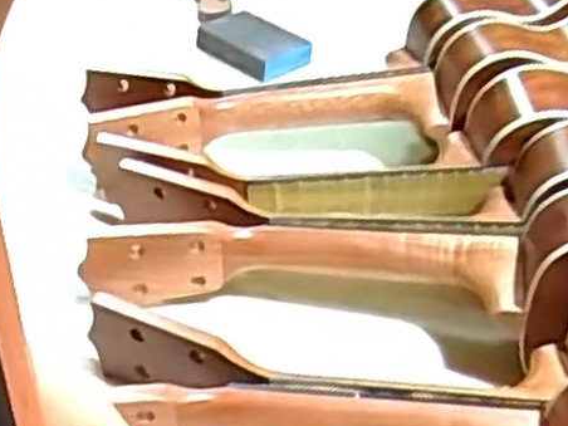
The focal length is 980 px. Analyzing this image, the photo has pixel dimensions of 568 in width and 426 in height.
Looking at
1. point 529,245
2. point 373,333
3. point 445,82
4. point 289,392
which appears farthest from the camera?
point 445,82

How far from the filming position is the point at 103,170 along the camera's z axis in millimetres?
746

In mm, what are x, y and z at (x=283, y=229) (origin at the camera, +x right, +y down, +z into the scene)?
(-1, 11, 659)

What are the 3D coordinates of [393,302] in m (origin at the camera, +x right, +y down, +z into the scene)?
(0.077, 0.063, 0.700)

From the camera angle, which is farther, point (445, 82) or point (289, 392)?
point (445, 82)

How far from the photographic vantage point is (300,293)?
69.6cm

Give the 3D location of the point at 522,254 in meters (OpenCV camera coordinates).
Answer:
(0.151, 0.026, 0.639)

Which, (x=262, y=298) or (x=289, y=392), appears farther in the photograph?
(x=262, y=298)

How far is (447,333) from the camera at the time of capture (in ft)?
2.277

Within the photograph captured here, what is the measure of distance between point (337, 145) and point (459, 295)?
7.97 inches

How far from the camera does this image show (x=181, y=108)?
758 millimetres

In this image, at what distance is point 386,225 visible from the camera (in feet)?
2.166

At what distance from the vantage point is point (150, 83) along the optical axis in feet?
2.575

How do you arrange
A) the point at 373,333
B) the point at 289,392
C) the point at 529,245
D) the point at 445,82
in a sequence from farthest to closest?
the point at 445,82 > the point at 373,333 > the point at 529,245 > the point at 289,392

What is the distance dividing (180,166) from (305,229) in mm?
108

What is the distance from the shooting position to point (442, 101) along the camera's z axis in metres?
0.758

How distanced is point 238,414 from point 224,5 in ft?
1.844

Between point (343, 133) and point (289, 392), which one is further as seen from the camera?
point (343, 133)

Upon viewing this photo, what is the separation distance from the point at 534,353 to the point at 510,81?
8.45 inches

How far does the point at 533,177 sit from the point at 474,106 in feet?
0.333

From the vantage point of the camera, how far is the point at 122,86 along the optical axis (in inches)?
31.03

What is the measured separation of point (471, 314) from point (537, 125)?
13.8 cm

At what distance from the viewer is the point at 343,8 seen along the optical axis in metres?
1.164
